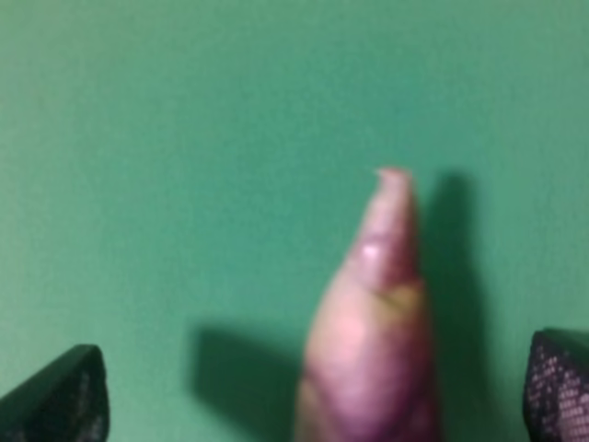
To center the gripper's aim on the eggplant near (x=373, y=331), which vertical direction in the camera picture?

Needs to go up.

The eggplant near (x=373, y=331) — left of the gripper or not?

no

